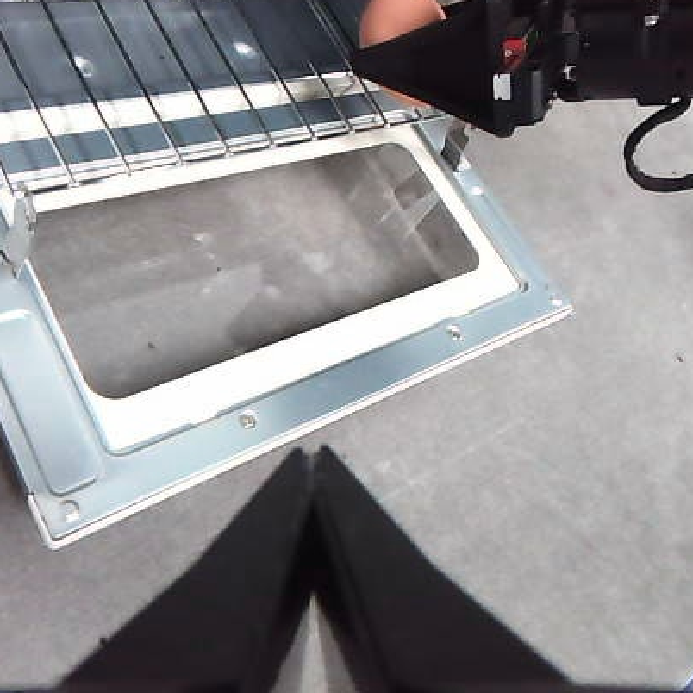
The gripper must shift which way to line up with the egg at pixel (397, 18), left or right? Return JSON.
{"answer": "right"}

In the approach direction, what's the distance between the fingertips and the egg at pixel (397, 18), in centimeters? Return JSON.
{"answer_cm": 28.0}

